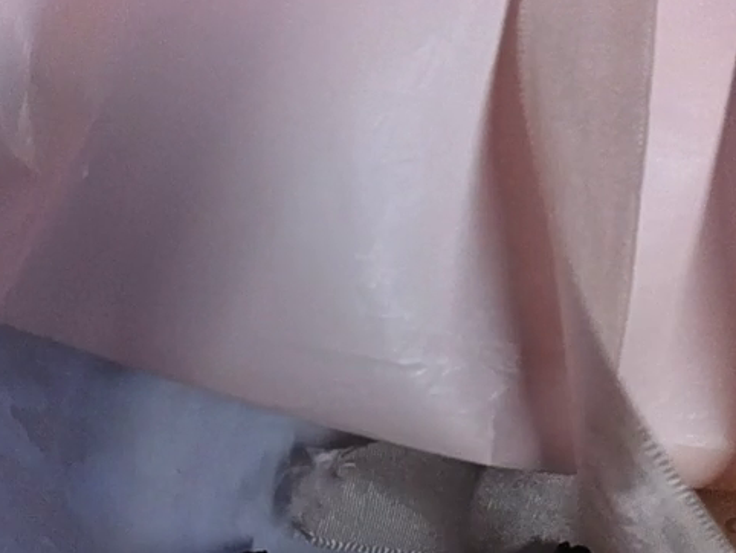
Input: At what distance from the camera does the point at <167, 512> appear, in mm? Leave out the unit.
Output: 97
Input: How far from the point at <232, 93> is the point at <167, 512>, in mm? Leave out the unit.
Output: 81
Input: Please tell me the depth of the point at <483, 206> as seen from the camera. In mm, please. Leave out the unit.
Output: 69
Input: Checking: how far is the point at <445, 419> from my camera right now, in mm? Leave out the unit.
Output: 73
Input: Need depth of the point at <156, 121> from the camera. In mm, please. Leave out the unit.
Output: 72
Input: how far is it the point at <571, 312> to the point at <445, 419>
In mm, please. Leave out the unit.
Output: 23
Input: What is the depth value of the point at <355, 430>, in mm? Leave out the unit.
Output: 77
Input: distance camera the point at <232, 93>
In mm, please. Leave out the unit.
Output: 69
